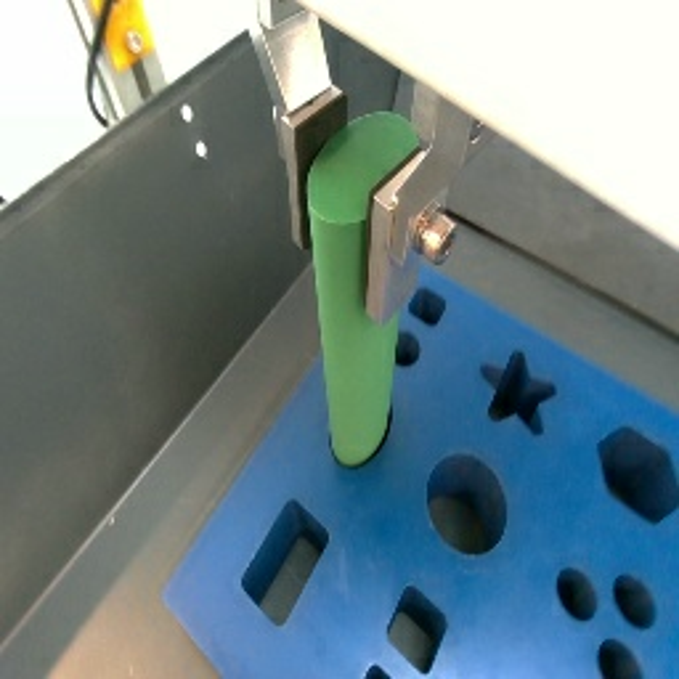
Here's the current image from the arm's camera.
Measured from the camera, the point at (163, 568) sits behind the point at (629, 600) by 5.3 centimeters.
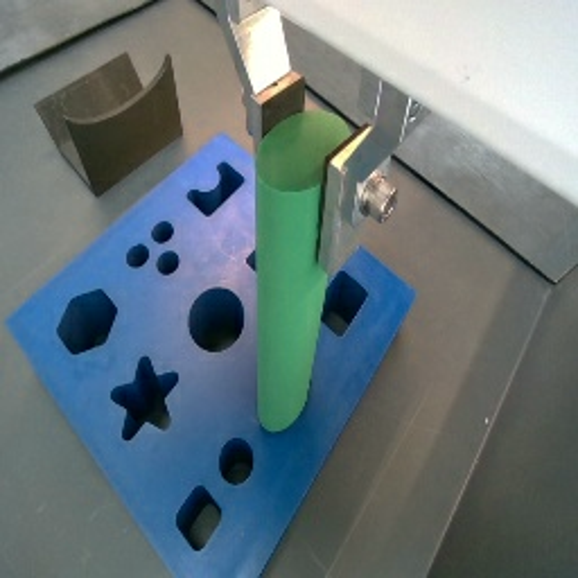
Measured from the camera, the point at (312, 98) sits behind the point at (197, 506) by 23.7 centimeters.
